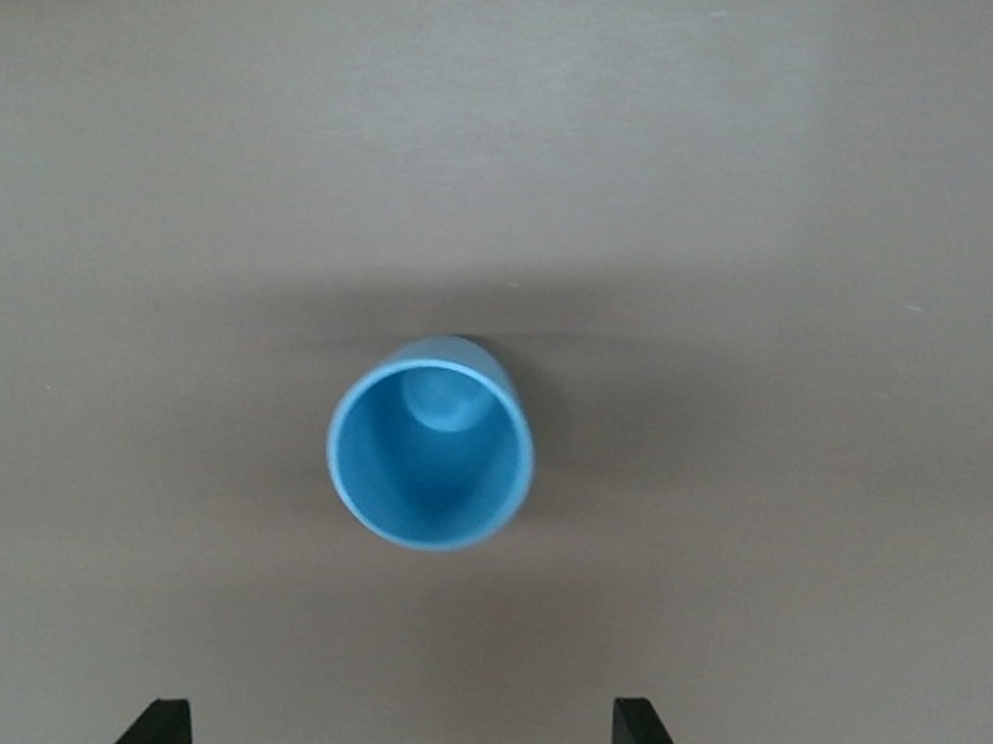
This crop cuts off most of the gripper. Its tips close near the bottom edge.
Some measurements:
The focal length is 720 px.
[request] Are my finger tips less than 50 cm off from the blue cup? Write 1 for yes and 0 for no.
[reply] 1
